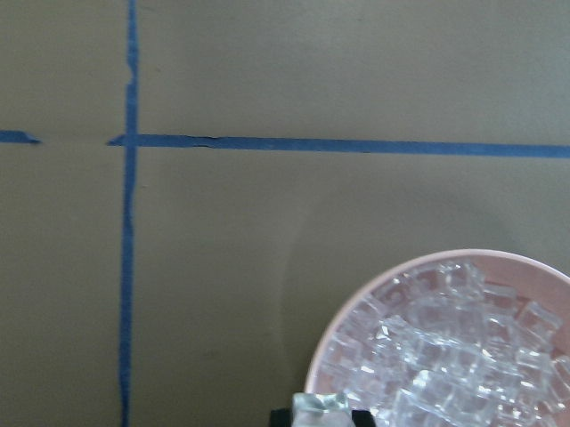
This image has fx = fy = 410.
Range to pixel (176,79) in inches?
~13.5 inches

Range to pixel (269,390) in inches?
~13.5 inches

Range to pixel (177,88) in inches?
~13.5 inches

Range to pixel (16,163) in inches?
~13.5 inches

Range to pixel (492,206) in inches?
~13.5 inches

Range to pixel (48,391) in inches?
~13.5 inches

